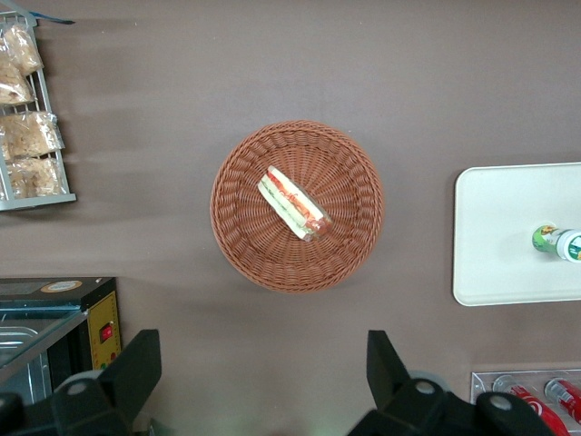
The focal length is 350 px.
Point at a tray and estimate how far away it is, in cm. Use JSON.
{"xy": [507, 219], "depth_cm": 63.1}
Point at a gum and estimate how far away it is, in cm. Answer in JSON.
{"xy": [556, 242], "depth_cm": 57.9}
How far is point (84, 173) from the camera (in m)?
0.605
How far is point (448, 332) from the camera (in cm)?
66.6
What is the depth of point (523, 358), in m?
0.677
